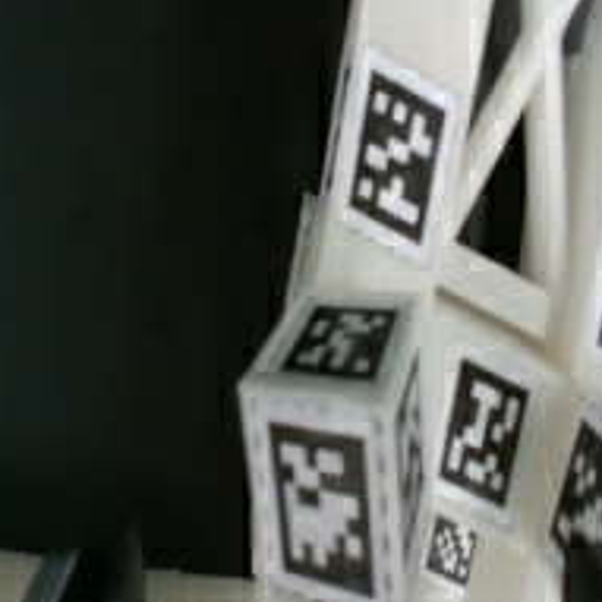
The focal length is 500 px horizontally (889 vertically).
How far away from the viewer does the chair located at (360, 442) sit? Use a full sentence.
The chair located at (360, 442) appears at a camera distance of 3.5in.
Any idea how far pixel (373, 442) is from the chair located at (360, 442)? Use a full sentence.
The distance of pixel (373, 442) from the chair located at (360, 442) is about 0.1in.
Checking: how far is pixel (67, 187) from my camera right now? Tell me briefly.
The camera is separated from pixel (67, 187) by 8.6in.
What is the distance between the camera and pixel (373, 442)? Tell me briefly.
The z-distance from the camera to pixel (373, 442) is 3.4in.
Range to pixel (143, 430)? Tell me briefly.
In this image, the depth of pixel (143, 430) is roughly 9.0in.
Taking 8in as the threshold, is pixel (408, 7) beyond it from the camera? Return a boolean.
false
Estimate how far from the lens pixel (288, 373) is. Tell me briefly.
Along the camera's viewing axis, pixel (288, 373) is 3.8in out.
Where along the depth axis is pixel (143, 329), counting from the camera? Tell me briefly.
The distance from the camera to pixel (143, 329) is 8.8in.
